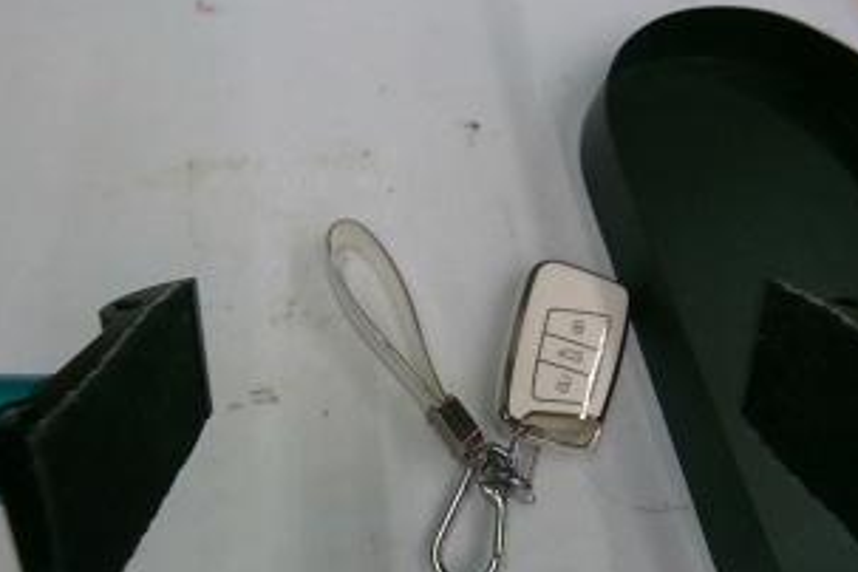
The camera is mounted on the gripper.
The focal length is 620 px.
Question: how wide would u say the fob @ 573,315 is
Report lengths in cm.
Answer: 3.7 centimetres.

